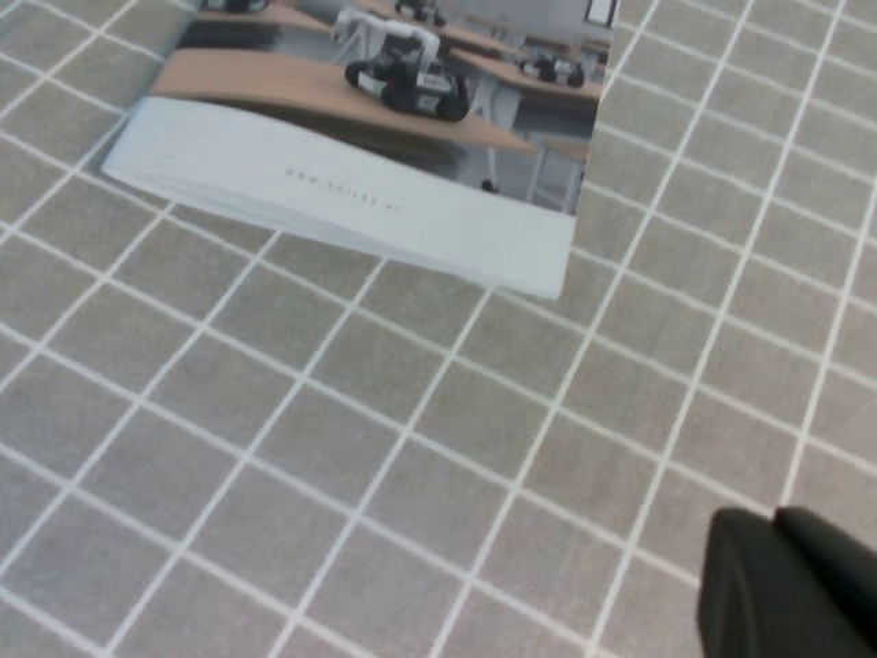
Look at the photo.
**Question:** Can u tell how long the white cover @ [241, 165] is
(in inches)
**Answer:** 8.2 in

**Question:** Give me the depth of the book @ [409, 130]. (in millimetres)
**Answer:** 397 mm

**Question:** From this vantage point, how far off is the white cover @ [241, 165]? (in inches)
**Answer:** 14.6 in

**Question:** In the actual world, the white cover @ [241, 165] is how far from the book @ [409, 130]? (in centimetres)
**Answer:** 8.1 cm

